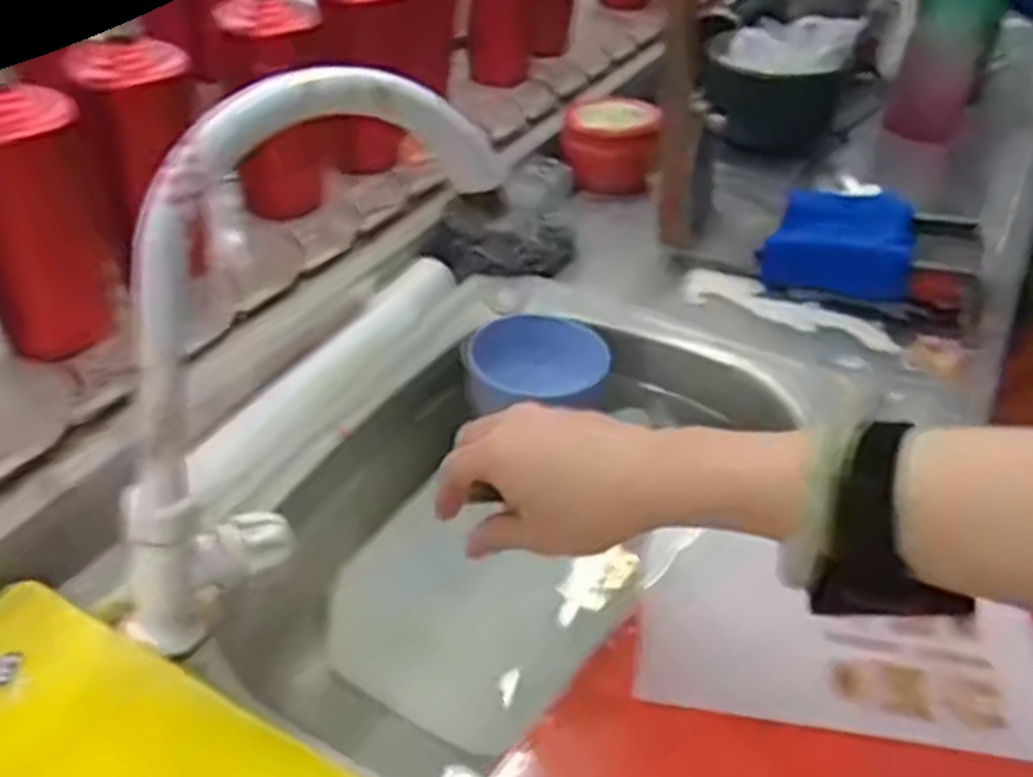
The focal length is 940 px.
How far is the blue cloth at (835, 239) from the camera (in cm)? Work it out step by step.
Edge pixels: (759, 247), (913, 247)
Actual size ≈ 13.8 cm
Size in the image = 913 - 759 = 154 px
Distance = focal length * actual size / size in the image = 940 * 13.8 / 154 = 84.2 cm
